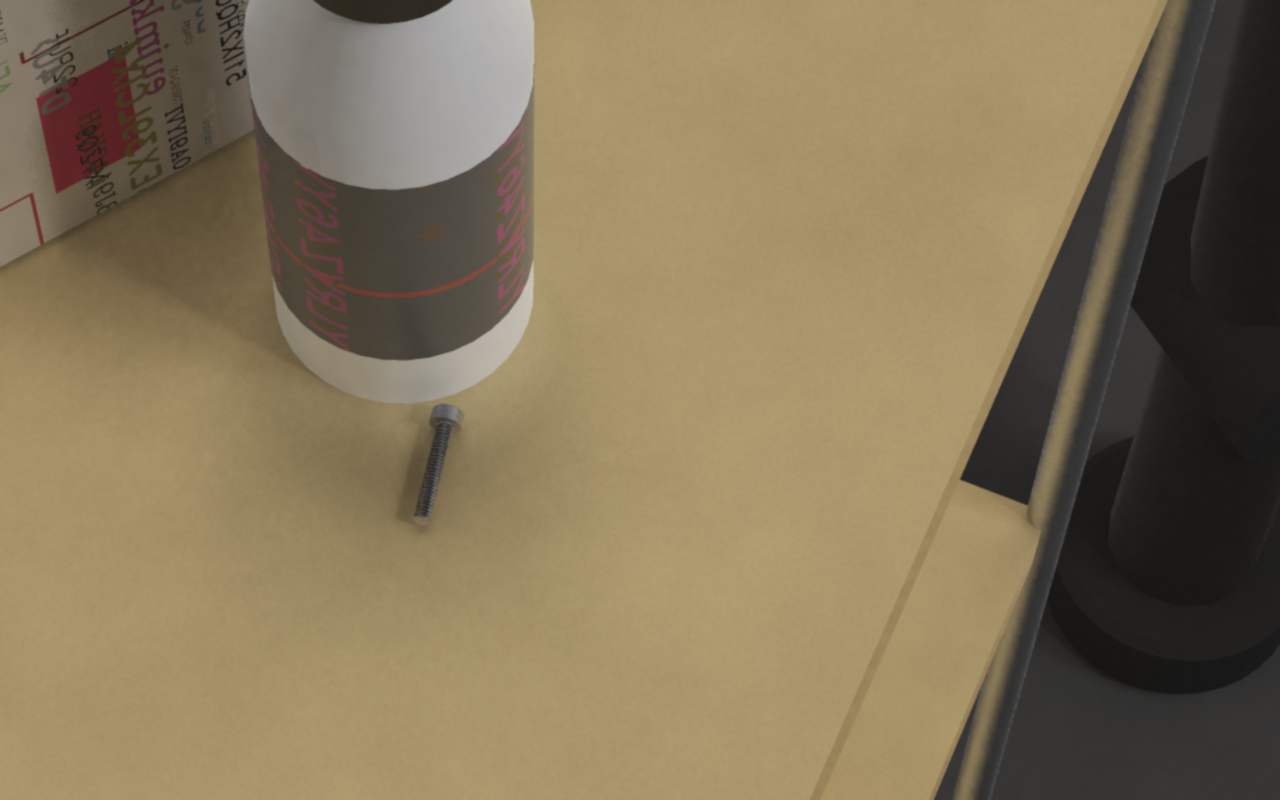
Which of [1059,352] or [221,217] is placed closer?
[221,217]

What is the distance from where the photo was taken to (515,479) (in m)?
0.617

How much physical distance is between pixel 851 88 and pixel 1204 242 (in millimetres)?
417

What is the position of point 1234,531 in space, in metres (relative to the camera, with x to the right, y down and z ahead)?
(0.196, 0.043, 1.181)

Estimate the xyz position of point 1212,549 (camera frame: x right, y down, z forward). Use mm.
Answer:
(190, 50, 1191)

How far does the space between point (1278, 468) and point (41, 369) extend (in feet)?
2.006

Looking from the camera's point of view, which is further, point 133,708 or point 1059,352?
point 1059,352

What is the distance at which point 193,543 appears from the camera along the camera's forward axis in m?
0.609

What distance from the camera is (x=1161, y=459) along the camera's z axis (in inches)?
45.67

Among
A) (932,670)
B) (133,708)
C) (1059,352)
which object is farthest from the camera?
(1059,352)

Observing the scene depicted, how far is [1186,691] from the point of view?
124.3 centimetres

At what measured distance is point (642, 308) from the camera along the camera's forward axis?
0.634 meters

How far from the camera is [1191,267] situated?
107.9cm

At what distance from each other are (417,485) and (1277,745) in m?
0.685

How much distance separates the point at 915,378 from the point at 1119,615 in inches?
24.11

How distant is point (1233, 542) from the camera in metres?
1.188

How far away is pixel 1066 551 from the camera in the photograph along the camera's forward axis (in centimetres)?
123.7
